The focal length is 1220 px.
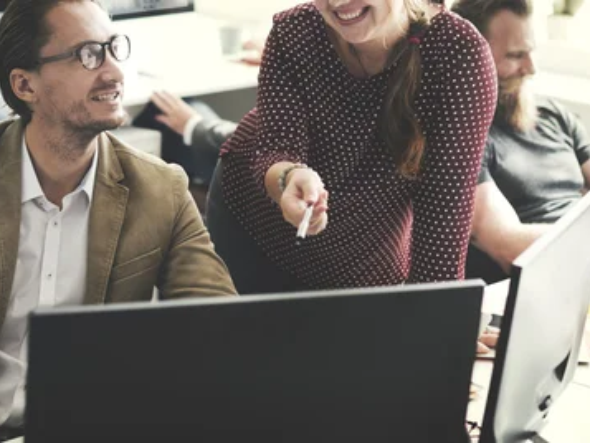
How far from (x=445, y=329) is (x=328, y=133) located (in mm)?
941

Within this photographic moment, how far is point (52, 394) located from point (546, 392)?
841mm

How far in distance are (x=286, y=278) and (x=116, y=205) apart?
0.49 metres

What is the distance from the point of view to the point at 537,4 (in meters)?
4.63

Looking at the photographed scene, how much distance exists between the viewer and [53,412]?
1.11 metres

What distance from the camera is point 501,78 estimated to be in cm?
272

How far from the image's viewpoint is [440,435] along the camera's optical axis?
1295mm

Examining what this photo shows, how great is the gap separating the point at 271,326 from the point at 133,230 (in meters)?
0.77

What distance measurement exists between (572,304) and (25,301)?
0.82 m

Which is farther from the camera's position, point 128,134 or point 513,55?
point 128,134

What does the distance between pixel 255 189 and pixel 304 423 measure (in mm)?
1084

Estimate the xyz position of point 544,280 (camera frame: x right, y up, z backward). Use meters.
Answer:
(0.30, -0.07, -1.47)

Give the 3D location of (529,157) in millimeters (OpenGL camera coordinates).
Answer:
(555, 150, -2902)

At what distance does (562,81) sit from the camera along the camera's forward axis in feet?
14.5

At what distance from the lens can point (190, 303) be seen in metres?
1.12

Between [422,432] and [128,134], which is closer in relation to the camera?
[422,432]

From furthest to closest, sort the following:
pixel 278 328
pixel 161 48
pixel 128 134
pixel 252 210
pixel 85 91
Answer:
pixel 161 48 → pixel 128 134 → pixel 252 210 → pixel 85 91 → pixel 278 328

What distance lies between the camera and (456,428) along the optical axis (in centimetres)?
130

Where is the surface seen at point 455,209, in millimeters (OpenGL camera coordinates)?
(265, 21, -2030)

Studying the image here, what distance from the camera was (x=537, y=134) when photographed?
294 centimetres

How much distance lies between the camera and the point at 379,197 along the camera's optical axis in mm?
2151

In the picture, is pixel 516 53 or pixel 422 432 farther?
pixel 516 53

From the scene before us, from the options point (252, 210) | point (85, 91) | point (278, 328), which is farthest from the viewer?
point (252, 210)
